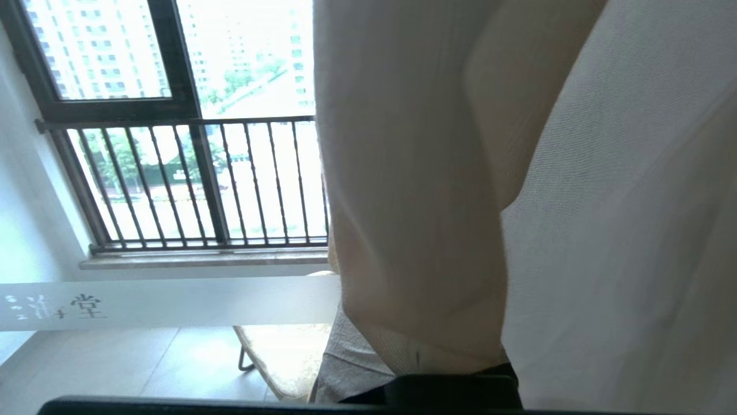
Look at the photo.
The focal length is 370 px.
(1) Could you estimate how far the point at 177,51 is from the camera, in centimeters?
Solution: 176
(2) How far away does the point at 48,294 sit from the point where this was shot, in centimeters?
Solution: 48
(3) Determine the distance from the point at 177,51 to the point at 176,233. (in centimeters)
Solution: 100
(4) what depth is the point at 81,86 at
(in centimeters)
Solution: 185
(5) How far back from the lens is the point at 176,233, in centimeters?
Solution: 215
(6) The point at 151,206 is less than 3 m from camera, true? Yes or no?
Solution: yes
